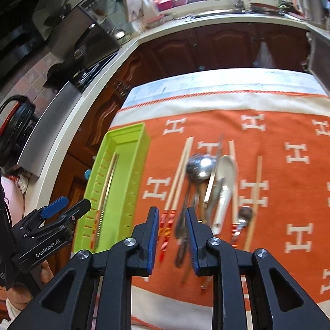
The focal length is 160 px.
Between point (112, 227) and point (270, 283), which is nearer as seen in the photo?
point (270, 283)

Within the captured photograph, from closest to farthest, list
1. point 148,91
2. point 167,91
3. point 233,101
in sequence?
point 233,101
point 167,91
point 148,91

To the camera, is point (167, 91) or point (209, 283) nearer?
point (209, 283)

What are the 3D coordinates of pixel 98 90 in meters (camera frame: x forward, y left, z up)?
(0.519, 0.259, 0.292)

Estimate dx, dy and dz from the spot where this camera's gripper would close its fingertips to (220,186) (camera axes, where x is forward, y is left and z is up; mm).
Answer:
(109, -83, 11)

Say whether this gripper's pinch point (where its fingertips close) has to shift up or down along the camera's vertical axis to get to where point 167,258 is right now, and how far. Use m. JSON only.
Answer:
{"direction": "down", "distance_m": 0.107}

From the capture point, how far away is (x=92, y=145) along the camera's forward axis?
1.763ft

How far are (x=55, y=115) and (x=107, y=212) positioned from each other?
0.384 m

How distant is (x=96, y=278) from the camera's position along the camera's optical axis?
0.058m

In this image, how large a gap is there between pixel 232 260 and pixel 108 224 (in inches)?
11.45

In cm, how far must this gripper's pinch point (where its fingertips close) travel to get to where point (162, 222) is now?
13.8

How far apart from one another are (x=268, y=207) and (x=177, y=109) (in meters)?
0.300

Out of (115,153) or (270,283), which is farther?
(115,153)

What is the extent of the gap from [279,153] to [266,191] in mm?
78

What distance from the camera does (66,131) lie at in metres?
0.408

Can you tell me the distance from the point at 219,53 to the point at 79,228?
1.073 m

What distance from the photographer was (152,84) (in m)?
0.505

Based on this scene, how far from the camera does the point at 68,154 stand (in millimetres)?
434

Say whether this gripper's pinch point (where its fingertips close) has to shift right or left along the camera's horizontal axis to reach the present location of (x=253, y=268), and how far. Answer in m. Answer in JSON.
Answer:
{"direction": "right", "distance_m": 0.040}

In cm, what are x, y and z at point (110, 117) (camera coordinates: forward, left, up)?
(61.9, 23.4, 20.7)

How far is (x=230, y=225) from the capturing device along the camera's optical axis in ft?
0.683

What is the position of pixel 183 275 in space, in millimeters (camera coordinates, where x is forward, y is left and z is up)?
(197, -27, -171)

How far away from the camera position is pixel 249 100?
30.1cm

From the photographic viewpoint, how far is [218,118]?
0.310 meters

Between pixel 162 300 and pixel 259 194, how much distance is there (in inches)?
9.28

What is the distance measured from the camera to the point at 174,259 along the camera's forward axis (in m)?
0.215

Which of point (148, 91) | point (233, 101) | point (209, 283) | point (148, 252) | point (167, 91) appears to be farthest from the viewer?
point (148, 91)
